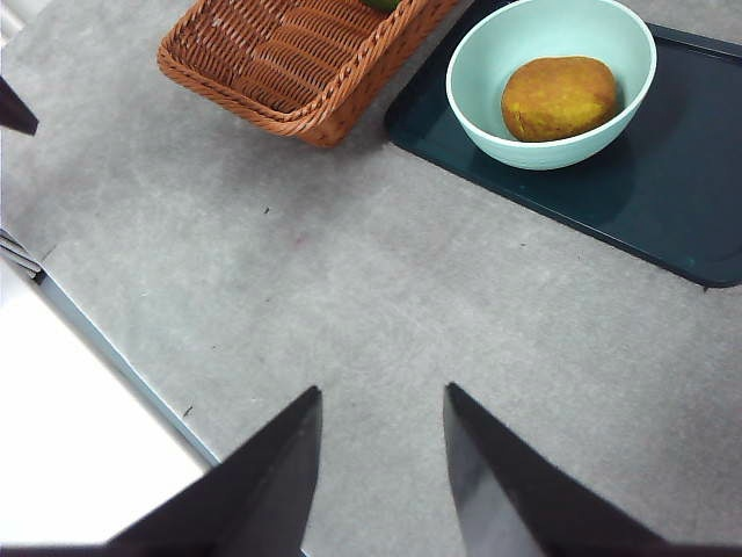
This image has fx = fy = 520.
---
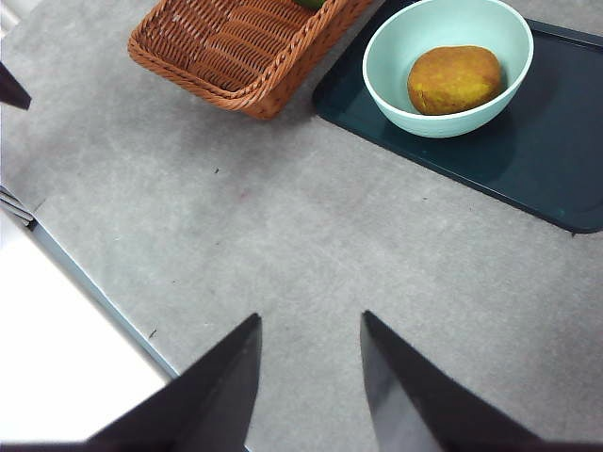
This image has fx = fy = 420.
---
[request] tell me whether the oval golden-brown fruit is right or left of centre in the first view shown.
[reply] right
